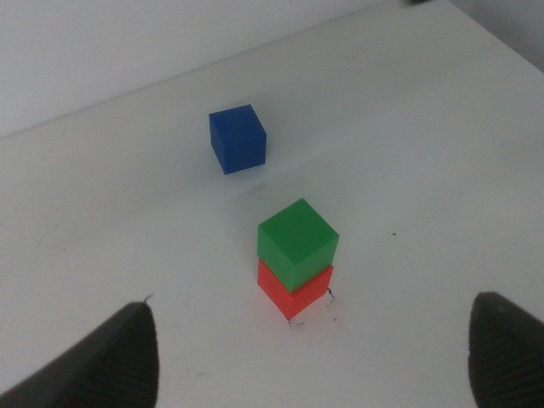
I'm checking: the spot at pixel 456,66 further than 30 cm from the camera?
Yes.
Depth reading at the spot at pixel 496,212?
Approximately 56.4 cm.
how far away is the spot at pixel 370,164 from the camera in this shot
Approximately 60.2 cm.
